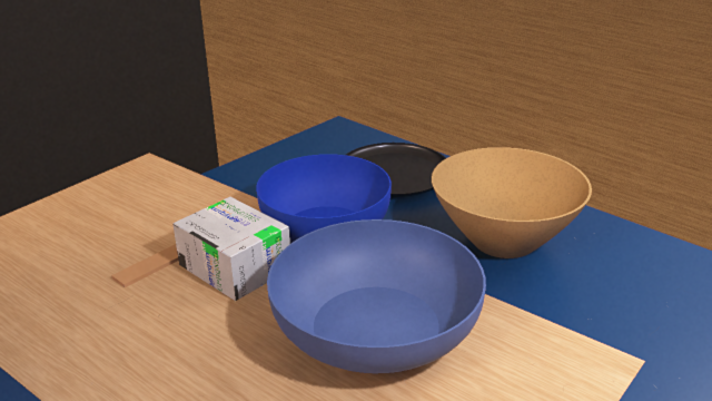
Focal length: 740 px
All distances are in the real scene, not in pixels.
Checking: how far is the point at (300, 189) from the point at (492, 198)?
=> approx. 20.7 cm
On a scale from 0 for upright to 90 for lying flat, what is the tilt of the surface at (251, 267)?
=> approx. 0°
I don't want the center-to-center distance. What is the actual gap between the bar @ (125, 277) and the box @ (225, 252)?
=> approx. 0.8 cm
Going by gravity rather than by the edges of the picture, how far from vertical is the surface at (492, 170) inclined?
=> approx. 31°
